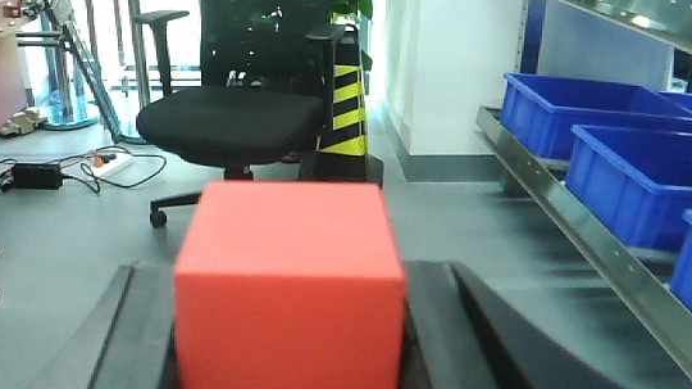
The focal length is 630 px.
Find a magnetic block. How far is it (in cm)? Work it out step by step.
Location: (288, 275)
Opposite edges: (176, 316), (403, 319)
Size in the image = sqrt((403 - 176)^2 + (319 - 316)^2) = 227 px
Physical size ≈ 3.0 cm
Depth = focal length * physical size / size in the image = 630 * 3.0 / 227 = 8.3 cm
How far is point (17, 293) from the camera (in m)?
1.787
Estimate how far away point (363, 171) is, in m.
2.351
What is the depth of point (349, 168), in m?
2.354
